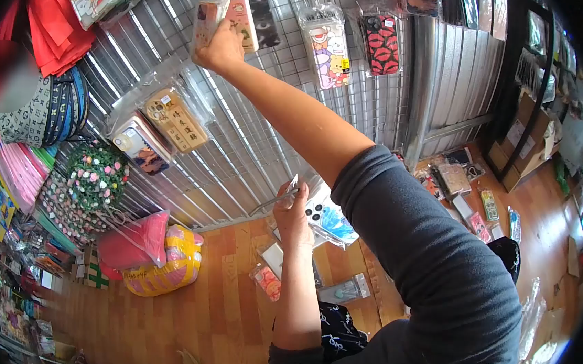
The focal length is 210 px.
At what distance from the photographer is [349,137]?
0.221 m

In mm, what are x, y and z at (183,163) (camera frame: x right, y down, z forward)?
(-382, -67, 680)

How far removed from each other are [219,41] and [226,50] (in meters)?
0.025

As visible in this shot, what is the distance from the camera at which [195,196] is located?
840 mm

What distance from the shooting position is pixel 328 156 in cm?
23.5

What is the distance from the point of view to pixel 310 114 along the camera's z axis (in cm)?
23.2

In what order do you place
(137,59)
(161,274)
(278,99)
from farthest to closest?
(161,274), (137,59), (278,99)

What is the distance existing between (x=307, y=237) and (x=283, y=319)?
147mm

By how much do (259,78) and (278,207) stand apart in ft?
0.689

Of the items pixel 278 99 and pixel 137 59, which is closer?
pixel 278 99

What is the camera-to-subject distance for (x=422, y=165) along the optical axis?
0.929m

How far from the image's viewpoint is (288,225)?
33.2cm

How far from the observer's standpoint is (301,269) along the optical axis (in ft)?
1.058

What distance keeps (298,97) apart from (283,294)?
0.295m

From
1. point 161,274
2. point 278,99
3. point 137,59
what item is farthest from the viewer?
point 161,274

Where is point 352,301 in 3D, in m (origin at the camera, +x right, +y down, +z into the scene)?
(0.245, 0.467, 0.709)

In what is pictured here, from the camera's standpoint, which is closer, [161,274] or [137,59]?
[137,59]

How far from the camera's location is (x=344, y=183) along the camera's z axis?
0.729 feet

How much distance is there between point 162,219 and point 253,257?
0.460 metres

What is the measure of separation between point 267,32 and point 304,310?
56.1cm

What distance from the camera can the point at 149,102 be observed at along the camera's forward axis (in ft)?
1.157

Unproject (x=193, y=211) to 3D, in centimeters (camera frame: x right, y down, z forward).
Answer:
(-46.8, 14.2, 93.1)
